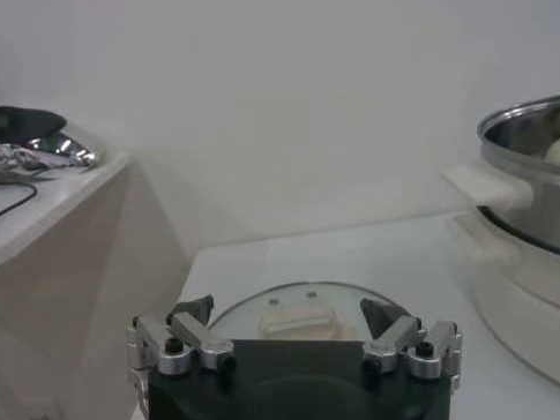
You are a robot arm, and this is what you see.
Quick one: point 342,55 nearer the lens than point 558,142? True or false?
false
For the log: distance between point 558,142 and the cover at 249,304? Tell me briefly.
About 0.421 m apart.
Can you estimate how far point 558,268 is from point 114,360? Tell me briefly.
About 0.853 m.
Seen from the camera, which is farther off, the cover at 249,304 or point 558,268? Tell me briefly.
The cover at 249,304, by depth.
How far from the camera would you say point 298,284 is? Tell me briefly.
Roughly 0.564 m from the viewpoint.
What depth does the camera see point 492,173 at? Tell me briefly.
Looks like 0.340 m.
